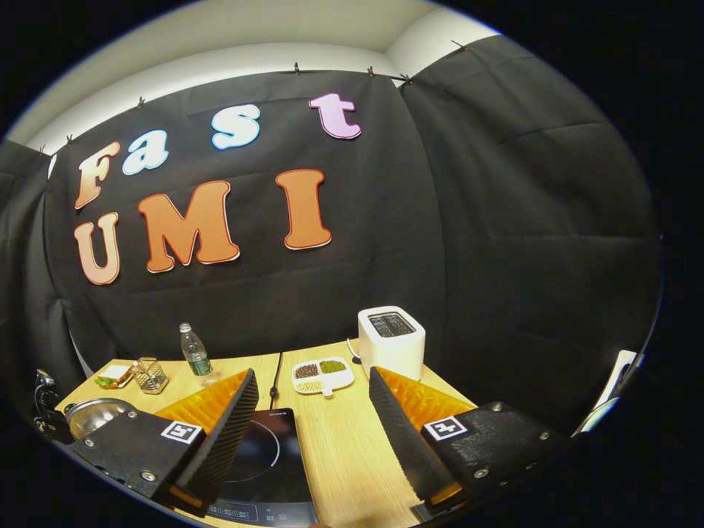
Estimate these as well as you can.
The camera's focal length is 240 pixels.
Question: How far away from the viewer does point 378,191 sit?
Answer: The camera is 33.4 inches from point 378,191.

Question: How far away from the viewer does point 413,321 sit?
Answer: The camera is 19.8 inches from point 413,321.

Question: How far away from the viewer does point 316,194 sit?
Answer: The camera is 30.5 inches from point 316,194.

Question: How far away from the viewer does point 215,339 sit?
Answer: The camera is 27.0 inches from point 215,339.

